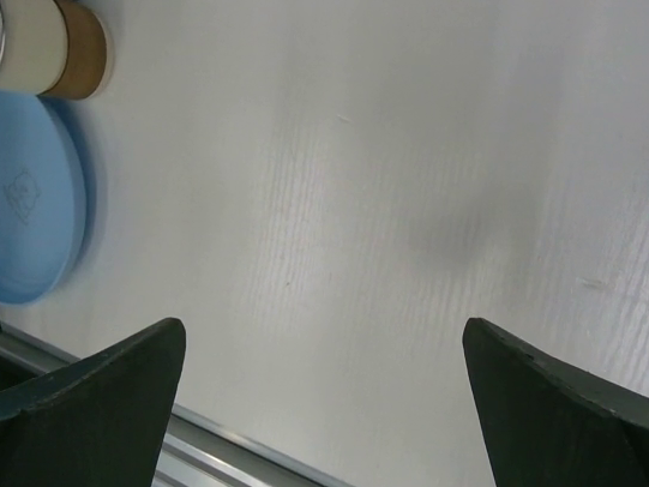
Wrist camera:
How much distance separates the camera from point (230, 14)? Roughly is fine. 31 centimetres or so.
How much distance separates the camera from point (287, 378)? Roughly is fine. 32 centimetres or so.
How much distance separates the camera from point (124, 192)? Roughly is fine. 37 centimetres or so.
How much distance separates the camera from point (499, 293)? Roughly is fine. 25 centimetres or so.
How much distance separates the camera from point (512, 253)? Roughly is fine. 25 centimetres or so.
